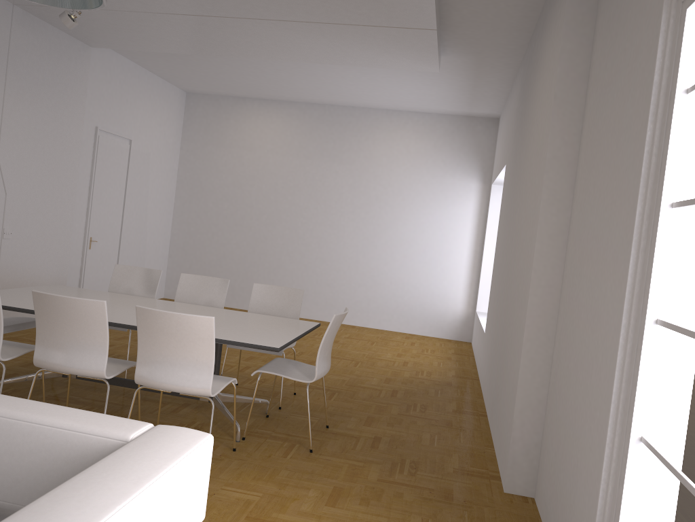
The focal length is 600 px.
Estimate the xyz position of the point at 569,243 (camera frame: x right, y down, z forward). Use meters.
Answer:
(1.31, -0.03, 3.56)

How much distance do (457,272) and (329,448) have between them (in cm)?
571

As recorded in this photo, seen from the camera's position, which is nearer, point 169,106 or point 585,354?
point 585,354

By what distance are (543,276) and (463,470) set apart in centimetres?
141

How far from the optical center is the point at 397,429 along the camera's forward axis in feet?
15.4

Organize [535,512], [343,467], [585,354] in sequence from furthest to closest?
[343,467], [535,512], [585,354]

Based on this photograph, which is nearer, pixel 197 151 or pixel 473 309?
pixel 473 309

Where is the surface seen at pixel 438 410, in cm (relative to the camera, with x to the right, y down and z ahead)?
(82, 144, 538)

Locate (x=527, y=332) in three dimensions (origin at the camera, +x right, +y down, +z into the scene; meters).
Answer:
(1.10, 0.51, 3.69)

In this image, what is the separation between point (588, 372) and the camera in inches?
109

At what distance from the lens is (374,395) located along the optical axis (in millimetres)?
5623

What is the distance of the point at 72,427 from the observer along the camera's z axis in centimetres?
169

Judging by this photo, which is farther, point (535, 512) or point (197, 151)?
point (197, 151)

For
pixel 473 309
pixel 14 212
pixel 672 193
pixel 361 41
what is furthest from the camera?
pixel 473 309

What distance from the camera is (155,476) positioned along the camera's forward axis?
56.2 inches

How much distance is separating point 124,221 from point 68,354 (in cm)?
554

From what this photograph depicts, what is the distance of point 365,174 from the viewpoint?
9665 millimetres

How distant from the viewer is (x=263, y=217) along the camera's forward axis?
9.96 m

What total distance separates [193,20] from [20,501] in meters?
5.06

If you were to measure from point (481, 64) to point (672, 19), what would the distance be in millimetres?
4692

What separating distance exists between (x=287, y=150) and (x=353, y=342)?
3516mm

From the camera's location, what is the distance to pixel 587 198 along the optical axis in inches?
127

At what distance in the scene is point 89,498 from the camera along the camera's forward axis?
4.18 feet
